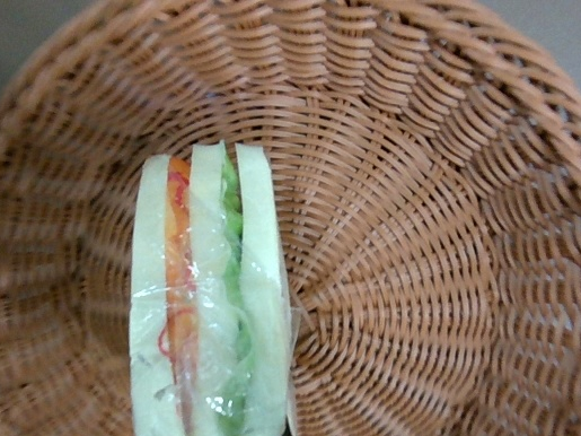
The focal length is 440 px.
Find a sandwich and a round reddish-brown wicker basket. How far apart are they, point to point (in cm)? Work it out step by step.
Sandwich: pixel (205, 339), depth ≈ 12.0 cm
Round reddish-brown wicker basket: pixel (461, 282), depth ≈ 21.0 cm
Offset in the image plane ≈ 10.8 cm
Depth offset = 21.0 - 12.0 = 9.0 cm
Distance = sqrt(offset in the image plane^2 + depth offset^2) = sqrt(10.8^2 + 9.0^2) = 14.1 cm
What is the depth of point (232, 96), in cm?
20.4
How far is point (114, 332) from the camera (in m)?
0.236
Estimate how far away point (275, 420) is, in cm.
12.0
